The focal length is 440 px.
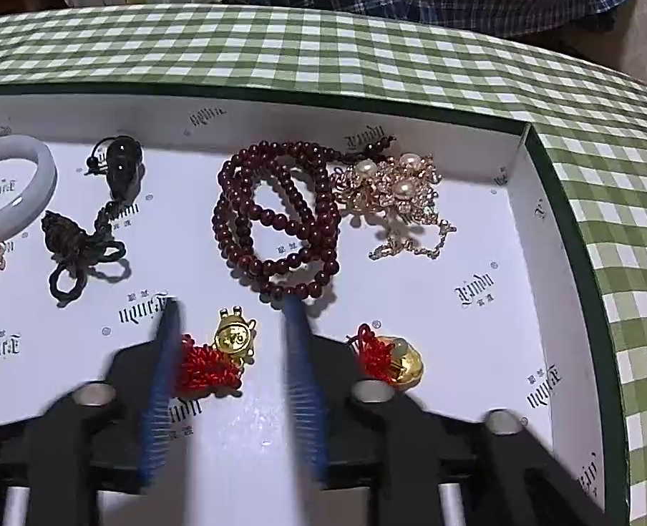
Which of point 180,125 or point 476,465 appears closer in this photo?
point 476,465

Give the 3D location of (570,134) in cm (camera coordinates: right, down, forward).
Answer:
(16.6, -7.5, 24.7)

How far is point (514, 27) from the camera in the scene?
0.75 metres

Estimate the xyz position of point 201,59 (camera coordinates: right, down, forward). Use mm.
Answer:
(-83, -144, 277)

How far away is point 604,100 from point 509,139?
0.22 m

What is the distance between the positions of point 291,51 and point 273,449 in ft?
0.88

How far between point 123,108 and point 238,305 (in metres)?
0.11

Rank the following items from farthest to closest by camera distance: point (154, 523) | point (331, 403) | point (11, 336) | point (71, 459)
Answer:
1. point (11, 336)
2. point (154, 523)
3. point (331, 403)
4. point (71, 459)

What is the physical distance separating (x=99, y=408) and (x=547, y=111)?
0.31 meters

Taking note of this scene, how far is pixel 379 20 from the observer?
35.3 cm

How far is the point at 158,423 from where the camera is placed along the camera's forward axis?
0.259ft

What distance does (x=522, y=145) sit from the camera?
0.18 m

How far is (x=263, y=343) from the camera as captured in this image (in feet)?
0.48

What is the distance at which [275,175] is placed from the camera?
0.594 feet

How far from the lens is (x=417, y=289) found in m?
0.16

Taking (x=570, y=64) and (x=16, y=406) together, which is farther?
(x=570, y=64)

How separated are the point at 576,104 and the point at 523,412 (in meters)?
0.26

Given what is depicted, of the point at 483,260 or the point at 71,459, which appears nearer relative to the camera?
the point at 71,459

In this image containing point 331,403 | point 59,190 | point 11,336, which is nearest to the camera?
point 331,403

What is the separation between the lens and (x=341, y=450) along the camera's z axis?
75 millimetres

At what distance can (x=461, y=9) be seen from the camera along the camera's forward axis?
603 mm

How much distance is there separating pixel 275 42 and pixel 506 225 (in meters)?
0.22

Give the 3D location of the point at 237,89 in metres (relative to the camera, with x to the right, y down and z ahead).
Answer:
(-0.035, -0.074, 0.176)
